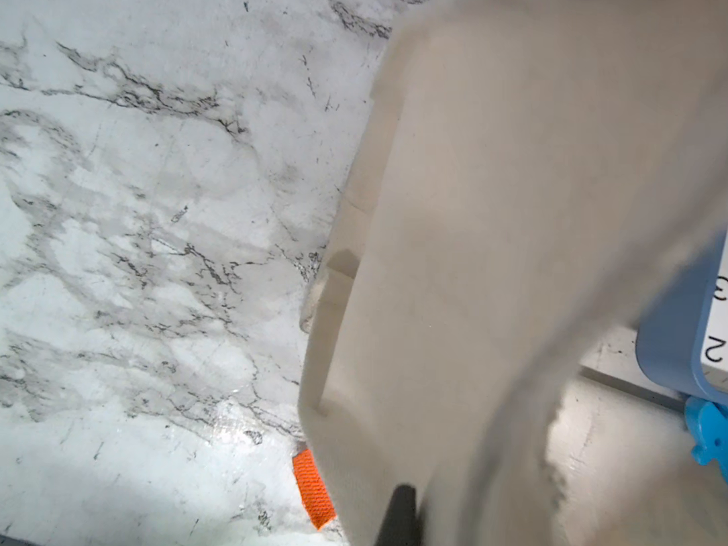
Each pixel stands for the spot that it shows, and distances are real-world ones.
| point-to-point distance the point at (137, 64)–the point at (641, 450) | 34.9 cm. |
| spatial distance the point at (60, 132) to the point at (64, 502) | 18.1 cm. |
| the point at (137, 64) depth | 24.7 cm. |
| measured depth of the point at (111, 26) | 24.6 cm. |
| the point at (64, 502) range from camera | 26.2 cm. |
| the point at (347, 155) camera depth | 24.9 cm. |
